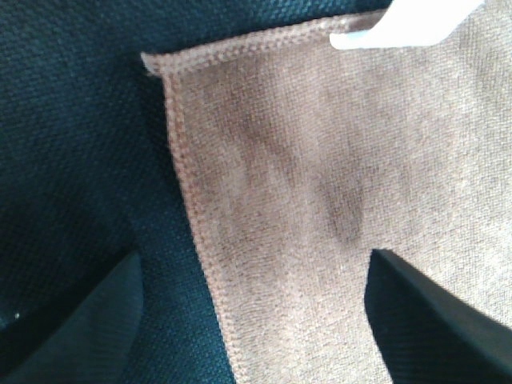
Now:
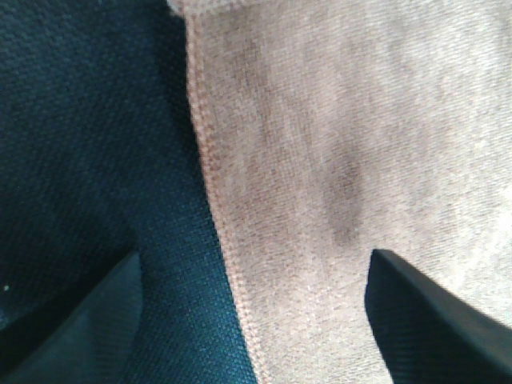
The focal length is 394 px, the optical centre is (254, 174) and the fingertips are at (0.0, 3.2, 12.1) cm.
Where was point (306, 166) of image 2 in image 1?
[291, 209]
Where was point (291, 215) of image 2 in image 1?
[277, 255]
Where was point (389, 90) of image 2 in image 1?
[366, 133]
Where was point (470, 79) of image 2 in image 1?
[447, 123]
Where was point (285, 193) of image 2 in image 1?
[270, 234]
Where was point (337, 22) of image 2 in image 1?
[314, 72]
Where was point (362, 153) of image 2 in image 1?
[344, 193]
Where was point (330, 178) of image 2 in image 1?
[315, 218]
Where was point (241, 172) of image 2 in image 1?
[227, 214]
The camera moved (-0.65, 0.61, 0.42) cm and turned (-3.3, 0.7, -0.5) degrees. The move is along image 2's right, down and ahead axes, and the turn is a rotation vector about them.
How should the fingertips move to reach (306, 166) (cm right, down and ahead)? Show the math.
Same point in image 1: (291, 209)
Lens distortion: small
With the camera's turn undone = (291, 209) rotated by (3.3, -0.7, 0.5) degrees = (286, 186)
Disparity in x = 286 - 306 = -20 px
Pixels from centre = 286 - 254 = 32 px
Depth = (focal length × move right - pixels from centre × move ahead) / disparity = (394 × (-0.65) - 32 × 0.42) / (-20) = (-256.1 - 13.44) / (-20) = -269.54 / (-20) = 13.5 cm
Right of the camera = (x - centre x) × depth / focal length = (306 - 254) × 13.5 / 394 = 1.8 cm
Down from the camera = (y - centre y) × depth / focal length = (166 - 174) × 13.5 / 394 = -0.3 cm
From the fingertips = (right, down, depth) - fingertips = (1.8, -0.3, 13.5) - (0.0, 3.2, 12.1) = (1.8, -3.5, 1.4) cm
Between the fingers? no
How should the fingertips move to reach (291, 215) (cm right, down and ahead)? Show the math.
Same point in image 1: (277, 255)
Lens distortion: small
With the camera's turn undone = (277, 255) rotated by (3.3, -0.7, 0.5) degrees = (271, 232)
Disparity in x = 271 - 291 = -20 px
Pixels from centre = 271 - 254 = 17 px
Depth = (focal length × move right - pixels from centre × move ahead) / disparity = (394 × (-0.65) - 17 × 0.42) / (-20) = (-256.1 - 7.14) / (-20) = -263.24 / (-20) = 13.2 cm
Right of the camera = (x - centre x) × depth / focal length = (291 - 254) × 13.2 / 394 = 1.2 cm
Down from the camera = (y - centre y) × depth / focal length = (215 - 174) × 13.2 / 394 = 1.4 cm
From the fingertips = (right, down, depth) - fingertips = (1.2, 1.4, 13.2) - (0.0, 3.2, 12.1) = (1.2, -1.8, 1.1) cm
Between the fingers? no
